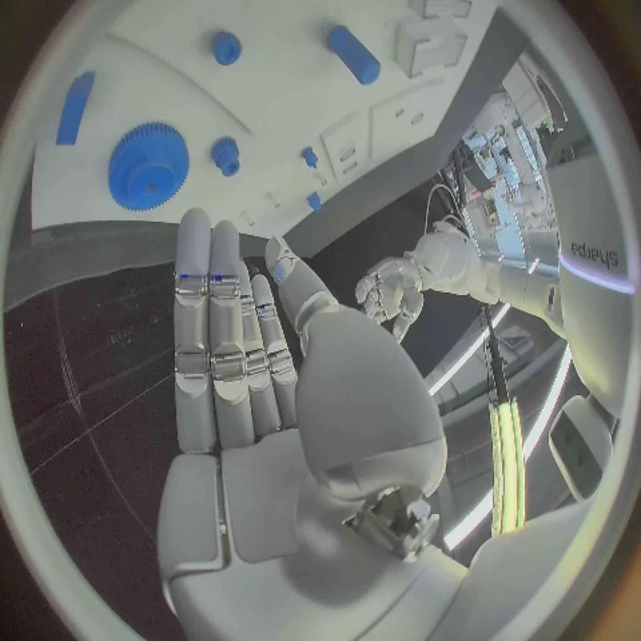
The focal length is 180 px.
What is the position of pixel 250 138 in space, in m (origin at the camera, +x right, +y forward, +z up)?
(-0.058, 0.124, 0.131)

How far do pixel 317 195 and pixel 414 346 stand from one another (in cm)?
123.9

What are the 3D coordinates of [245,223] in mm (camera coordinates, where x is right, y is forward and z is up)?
(-109, 255, 121)

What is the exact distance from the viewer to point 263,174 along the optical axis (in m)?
0.181

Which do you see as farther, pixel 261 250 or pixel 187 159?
pixel 261 250

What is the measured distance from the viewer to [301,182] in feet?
0.787

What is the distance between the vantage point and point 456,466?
1.826m

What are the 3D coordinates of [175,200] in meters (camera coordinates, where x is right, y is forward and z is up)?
(-0.135, 0.130, 0.093)

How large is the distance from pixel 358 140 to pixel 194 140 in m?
0.201

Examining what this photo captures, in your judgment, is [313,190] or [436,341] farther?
[436,341]

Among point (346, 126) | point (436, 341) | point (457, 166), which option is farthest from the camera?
point (436, 341)

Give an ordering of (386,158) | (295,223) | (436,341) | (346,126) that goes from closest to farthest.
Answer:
1. (346,126)
2. (386,158)
3. (295,223)
4. (436,341)

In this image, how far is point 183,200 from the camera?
0.137 meters

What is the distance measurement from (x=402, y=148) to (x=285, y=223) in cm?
26.3

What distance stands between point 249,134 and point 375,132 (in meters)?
0.172

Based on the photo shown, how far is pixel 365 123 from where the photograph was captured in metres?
0.169

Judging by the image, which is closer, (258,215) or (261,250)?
(258,215)

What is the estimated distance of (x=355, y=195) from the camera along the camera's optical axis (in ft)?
1.311

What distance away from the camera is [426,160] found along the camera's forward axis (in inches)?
14.34

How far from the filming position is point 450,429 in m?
2.186

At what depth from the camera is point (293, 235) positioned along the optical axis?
433mm

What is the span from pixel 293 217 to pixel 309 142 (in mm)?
173

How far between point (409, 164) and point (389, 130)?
229mm
